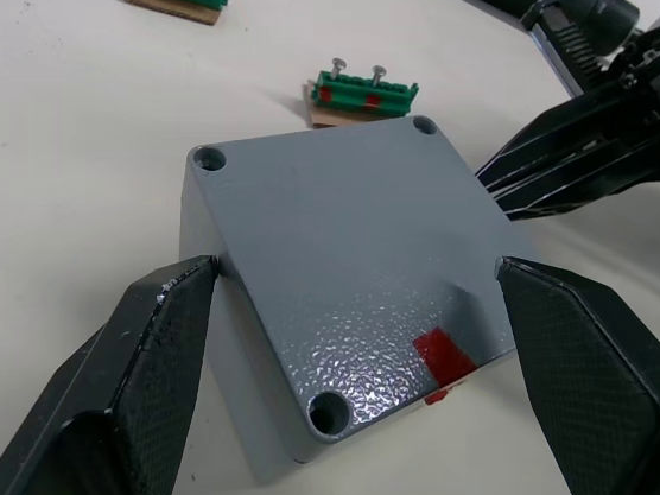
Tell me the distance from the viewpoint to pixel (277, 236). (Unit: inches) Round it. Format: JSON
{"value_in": 4}
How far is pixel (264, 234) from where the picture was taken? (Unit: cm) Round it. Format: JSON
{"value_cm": 10}
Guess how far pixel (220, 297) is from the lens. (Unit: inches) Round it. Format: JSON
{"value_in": 4}
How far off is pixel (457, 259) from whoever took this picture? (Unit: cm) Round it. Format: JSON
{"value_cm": 11}
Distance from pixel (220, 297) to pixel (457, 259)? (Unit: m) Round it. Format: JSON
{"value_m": 0.06}
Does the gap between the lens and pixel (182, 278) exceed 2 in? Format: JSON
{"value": true}
